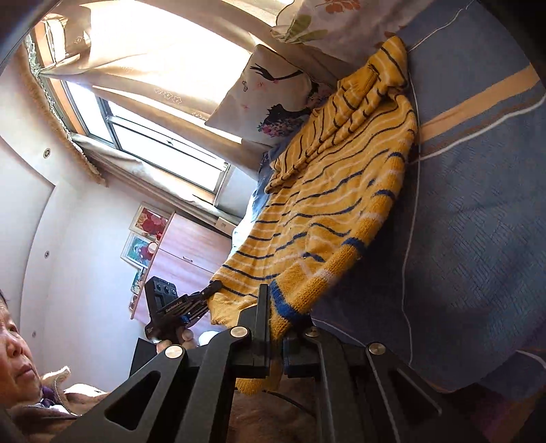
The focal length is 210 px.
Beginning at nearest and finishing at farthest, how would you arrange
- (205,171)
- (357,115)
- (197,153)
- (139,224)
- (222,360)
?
1. (222,360)
2. (357,115)
3. (197,153)
4. (205,171)
5. (139,224)

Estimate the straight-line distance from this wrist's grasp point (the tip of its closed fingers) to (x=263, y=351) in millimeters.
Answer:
59

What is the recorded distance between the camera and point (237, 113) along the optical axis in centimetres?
56.8

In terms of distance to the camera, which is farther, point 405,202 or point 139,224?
point 139,224

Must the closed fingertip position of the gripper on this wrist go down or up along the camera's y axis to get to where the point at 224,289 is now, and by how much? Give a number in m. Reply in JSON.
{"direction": "down", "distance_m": 0.056}

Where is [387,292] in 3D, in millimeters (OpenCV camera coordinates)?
(82, 40, 125)

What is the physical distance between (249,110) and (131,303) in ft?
7.133

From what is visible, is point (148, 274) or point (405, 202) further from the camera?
point (148, 274)

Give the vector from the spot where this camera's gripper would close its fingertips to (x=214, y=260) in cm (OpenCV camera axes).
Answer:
(-53.3, 21.4, 183.4)

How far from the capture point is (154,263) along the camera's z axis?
172.5 cm

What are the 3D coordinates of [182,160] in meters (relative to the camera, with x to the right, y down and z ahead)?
(-0.675, -0.578, 1.467)

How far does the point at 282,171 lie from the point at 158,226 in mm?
2113

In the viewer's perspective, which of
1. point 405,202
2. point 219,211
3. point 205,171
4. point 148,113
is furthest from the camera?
point 219,211

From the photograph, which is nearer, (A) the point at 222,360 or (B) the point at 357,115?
(A) the point at 222,360

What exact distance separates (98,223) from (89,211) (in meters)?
0.215

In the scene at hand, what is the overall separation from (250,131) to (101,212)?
2247mm

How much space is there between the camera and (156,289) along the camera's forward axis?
36.6 cm

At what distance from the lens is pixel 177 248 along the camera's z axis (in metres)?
1.841

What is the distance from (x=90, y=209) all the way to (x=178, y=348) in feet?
8.944

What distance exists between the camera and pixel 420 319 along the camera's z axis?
9.3 cm

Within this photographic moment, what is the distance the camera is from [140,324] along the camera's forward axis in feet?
5.785

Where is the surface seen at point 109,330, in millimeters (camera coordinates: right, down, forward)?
(-1708, 1017, 1581)

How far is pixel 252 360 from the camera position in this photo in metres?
0.067

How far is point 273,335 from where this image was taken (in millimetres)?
82

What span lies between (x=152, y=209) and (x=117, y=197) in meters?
0.500

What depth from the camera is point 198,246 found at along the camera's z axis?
6.329 ft

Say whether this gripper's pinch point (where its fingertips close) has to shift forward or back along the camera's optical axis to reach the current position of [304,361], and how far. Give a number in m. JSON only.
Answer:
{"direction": "back", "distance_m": 0.064}
